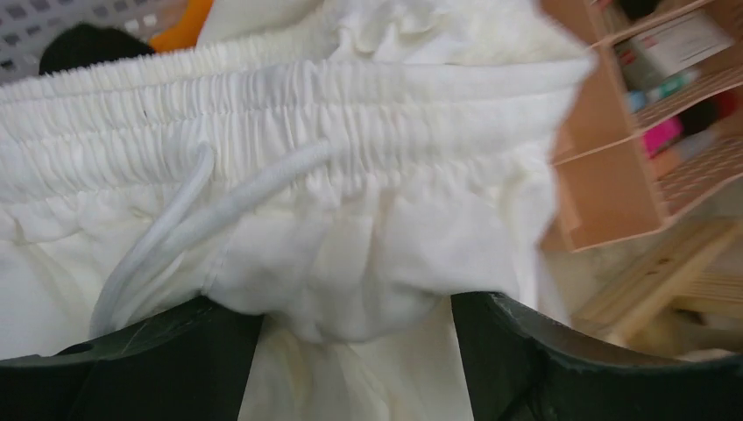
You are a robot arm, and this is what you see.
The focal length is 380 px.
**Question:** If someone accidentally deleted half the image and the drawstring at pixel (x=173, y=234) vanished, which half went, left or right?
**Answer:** left

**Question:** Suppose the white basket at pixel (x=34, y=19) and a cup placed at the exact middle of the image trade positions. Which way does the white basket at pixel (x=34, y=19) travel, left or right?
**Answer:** right

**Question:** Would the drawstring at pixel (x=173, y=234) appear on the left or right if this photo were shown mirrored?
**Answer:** right

